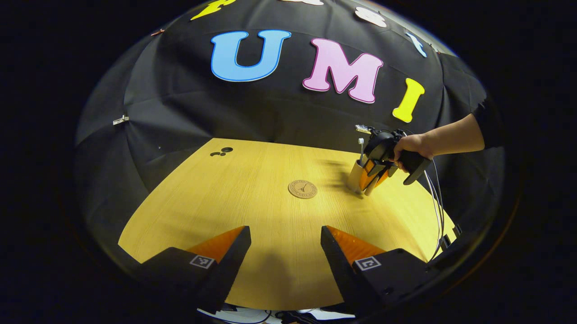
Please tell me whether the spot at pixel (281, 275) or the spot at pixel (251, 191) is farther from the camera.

the spot at pixel (251, 191)

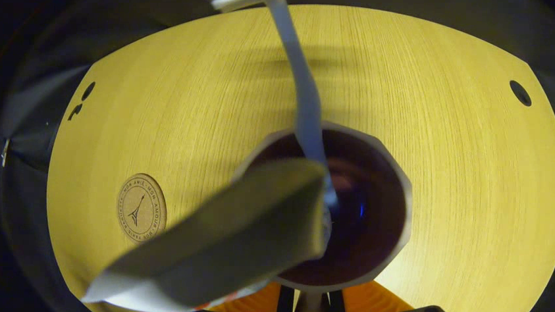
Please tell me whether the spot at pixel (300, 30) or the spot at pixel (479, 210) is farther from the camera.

the spot at pixel (300, 30)

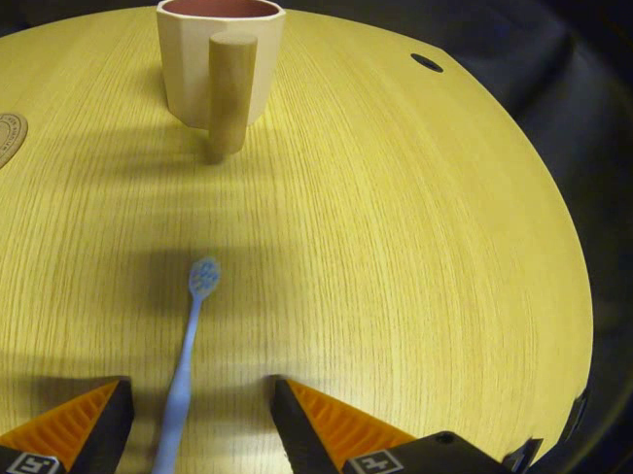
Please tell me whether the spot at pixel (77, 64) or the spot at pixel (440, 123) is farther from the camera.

the spot at pixel (440, 123)

